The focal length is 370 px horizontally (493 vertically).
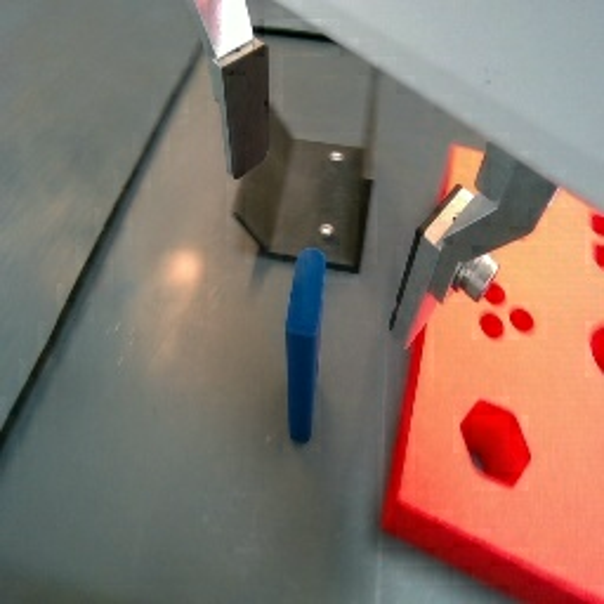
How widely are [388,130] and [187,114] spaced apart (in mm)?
223

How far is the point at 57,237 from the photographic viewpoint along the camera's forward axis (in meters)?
0.293

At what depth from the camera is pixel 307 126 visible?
402 mm

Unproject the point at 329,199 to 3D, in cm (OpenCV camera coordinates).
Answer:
(3.1, -7.2, 33.9)

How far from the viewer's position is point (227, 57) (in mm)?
115

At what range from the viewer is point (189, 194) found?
1.166 feet

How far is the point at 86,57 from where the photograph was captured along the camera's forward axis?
13.66 inches

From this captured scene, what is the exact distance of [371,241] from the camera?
0.326 m

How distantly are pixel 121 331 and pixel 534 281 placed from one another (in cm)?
29.8

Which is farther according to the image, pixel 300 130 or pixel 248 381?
pixel 300 130

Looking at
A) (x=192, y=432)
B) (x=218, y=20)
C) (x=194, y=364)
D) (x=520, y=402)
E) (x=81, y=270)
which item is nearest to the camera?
(x=218, y=20)

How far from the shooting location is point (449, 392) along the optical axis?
0.207 metres

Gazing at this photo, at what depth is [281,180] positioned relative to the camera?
348 millimetres

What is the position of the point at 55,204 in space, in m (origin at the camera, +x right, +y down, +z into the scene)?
(-0.195, -0.061, 0.298)

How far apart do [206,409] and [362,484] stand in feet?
0.365

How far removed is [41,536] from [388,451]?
8.61 inches

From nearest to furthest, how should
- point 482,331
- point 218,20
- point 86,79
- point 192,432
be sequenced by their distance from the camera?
point 218,20, point 482,331, point 192,432, point 86,79

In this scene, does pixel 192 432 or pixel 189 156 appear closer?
pixel 192 432

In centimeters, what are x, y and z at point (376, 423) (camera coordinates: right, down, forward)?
(5.5, 6.1, 25.2)

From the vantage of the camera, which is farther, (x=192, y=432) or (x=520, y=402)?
(x=192, y=432)

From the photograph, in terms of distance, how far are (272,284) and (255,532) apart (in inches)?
5.63

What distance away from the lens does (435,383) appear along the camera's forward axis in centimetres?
21.0

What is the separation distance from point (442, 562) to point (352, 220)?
20.6cm
